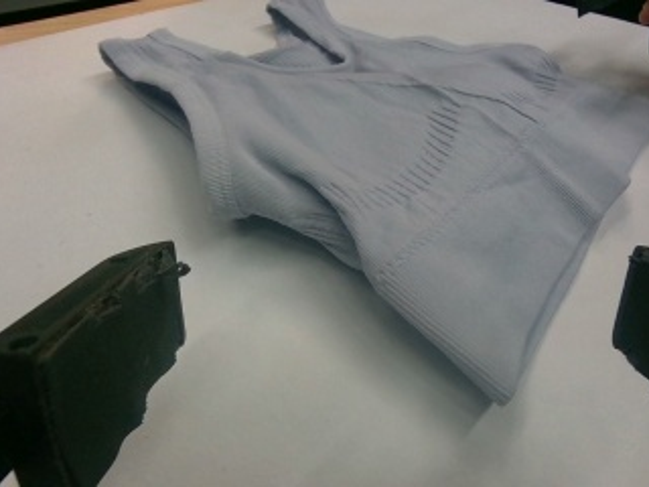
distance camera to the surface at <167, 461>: 13 centimeters
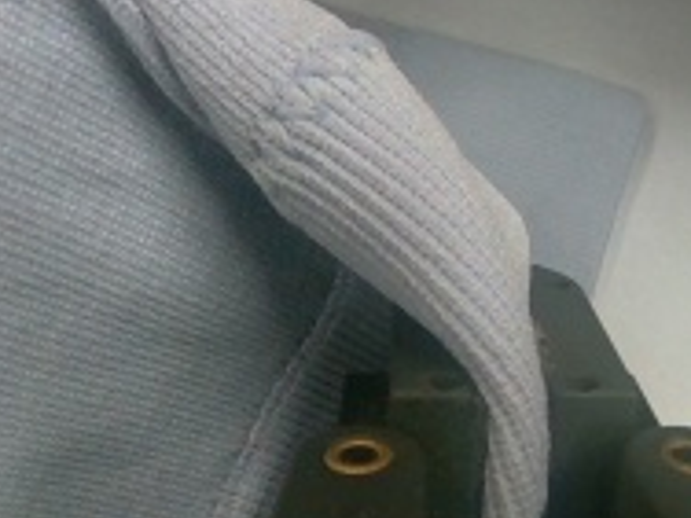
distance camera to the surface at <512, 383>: 8 centimeters
